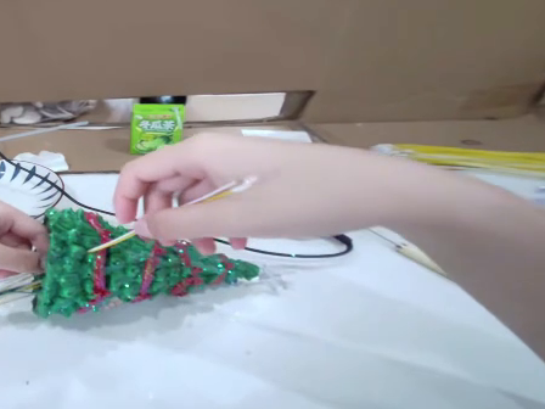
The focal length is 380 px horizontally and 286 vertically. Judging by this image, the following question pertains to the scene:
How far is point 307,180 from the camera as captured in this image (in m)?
0.171

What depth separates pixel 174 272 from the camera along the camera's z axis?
27.5 cm

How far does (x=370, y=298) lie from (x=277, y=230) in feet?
0.718

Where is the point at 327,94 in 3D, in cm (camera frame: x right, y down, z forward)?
(7.6, -21.9, 69.1)

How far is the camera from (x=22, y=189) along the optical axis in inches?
15.39

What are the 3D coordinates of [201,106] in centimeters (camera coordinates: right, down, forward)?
(-9.8, -21.2, 65.9)

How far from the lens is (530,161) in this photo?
636 mm

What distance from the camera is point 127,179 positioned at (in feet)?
0.625

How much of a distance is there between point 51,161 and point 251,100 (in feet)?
1.238

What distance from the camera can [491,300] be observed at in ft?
0.735

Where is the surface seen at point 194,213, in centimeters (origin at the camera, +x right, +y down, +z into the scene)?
(-2.9, 0.6, 17.5)

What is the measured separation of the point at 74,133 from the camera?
0.546 m

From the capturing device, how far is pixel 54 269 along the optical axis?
20.8cm

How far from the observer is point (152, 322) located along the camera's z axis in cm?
28.3
